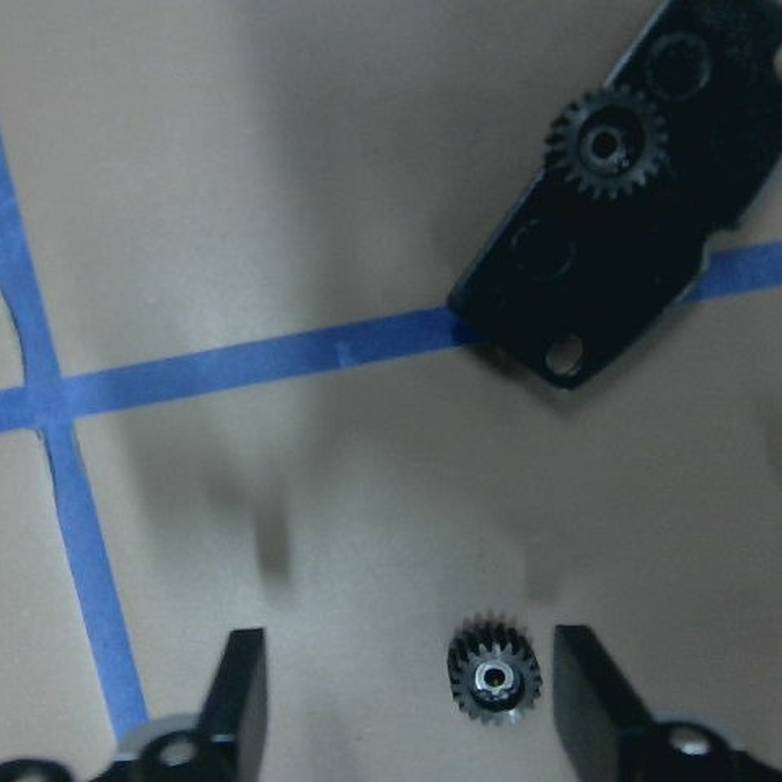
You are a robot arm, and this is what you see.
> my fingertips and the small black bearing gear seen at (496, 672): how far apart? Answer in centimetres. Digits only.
3.2
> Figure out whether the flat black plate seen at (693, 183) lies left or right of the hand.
right
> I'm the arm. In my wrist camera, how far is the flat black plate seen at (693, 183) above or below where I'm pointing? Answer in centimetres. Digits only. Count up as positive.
+10.1
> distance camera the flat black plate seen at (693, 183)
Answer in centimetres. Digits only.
15.5
